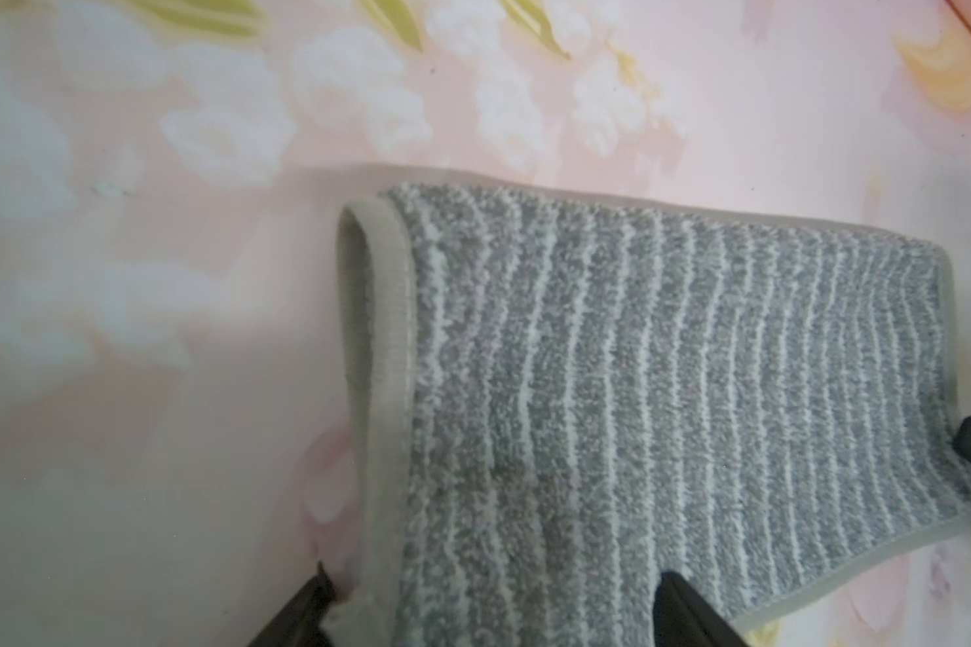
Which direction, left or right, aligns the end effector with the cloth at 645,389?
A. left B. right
B. right
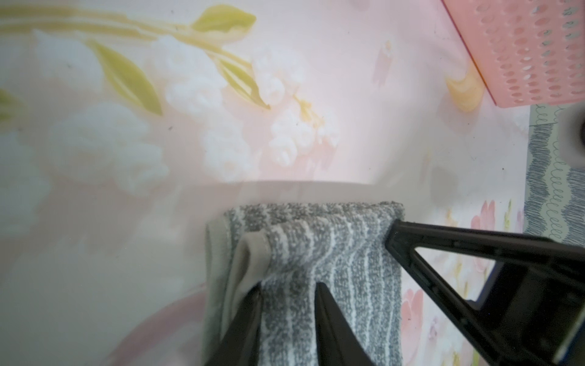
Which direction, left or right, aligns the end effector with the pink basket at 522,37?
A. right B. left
A. right
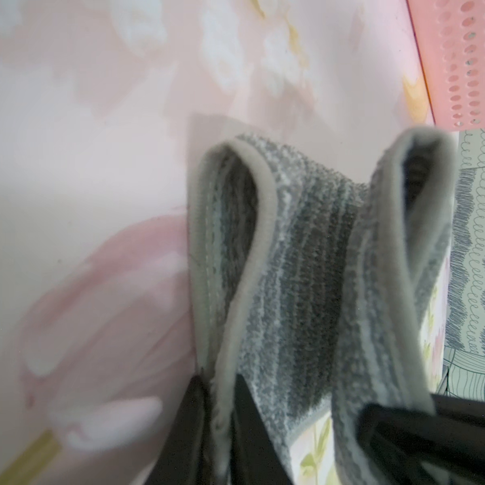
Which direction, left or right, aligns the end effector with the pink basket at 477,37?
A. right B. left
A. right
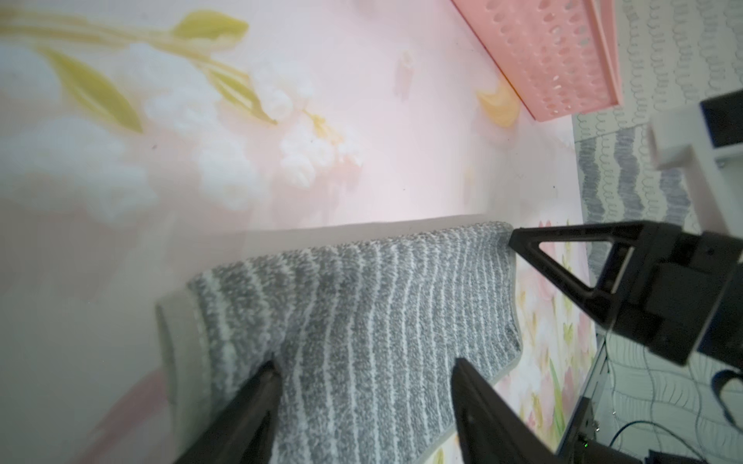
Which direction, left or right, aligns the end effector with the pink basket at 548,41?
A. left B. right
B. right
